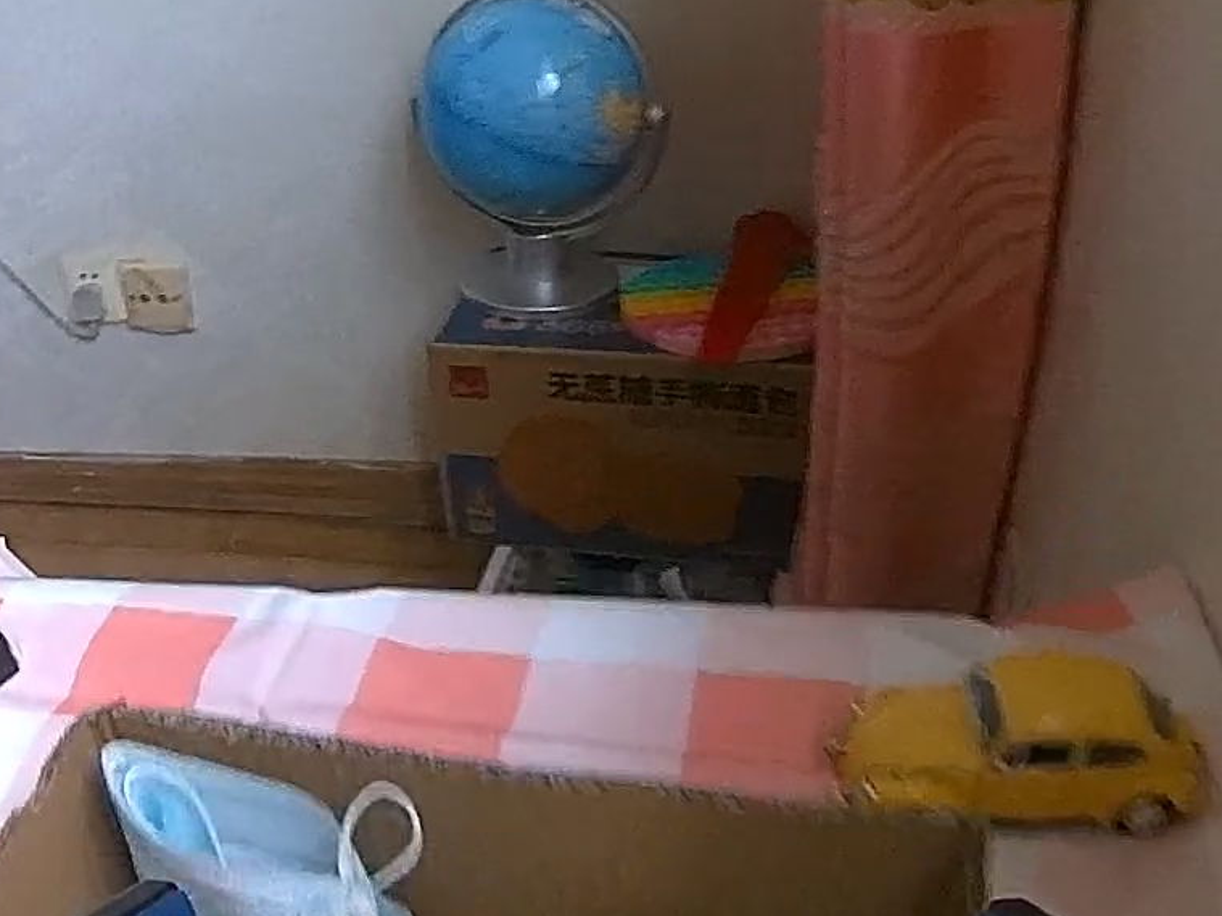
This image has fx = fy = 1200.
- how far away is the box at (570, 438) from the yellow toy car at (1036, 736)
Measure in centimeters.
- Roughly 73.2 cm.
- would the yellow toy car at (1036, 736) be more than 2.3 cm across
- Yes.
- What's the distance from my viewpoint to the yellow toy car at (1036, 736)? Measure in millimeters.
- 322 mm, roughly.
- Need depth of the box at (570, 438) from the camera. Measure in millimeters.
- I'd say 1014 mm.
